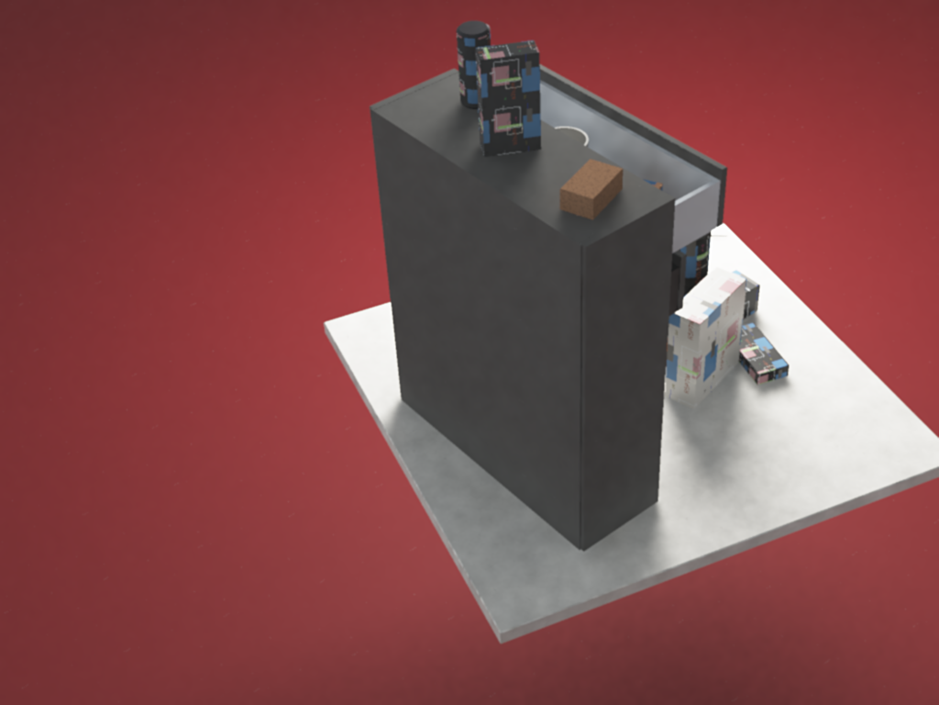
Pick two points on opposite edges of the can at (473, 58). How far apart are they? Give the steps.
Real span ≈ 14.0 cm
Endpoints: (473, 20), (473, 108)
Span in the image = 108 - 20 = 88 px
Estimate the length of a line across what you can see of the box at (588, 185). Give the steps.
Real span ≈ 6.5 cm
Endpoints: (576, 173), (607, 204)
Span in the image = √((607 - 576)² + (204 - 173)²) = 44 px
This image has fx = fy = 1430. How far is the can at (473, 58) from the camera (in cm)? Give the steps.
Distance from the camera = focal length · real span / span in the image = 1430 · 14.0 / 88 = 227.5 cm
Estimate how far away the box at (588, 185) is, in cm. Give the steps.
Distance from the camera = focal length · real span / span in the image = 1430 · 6.5 / 44 = 211.2 cm
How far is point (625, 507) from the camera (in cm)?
245.0
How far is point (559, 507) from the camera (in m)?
2.422
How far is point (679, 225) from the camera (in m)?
2.177
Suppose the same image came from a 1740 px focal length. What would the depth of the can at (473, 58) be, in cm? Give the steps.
Distance from the camera = focal length · real span / span in the image = 1740 · 14.0 / 88 = 276.8 cm
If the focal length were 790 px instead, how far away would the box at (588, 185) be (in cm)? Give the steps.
Distance from the camera = focal length · real span / span in the image = 790 · 6.5 / 44 = 116.7 cm
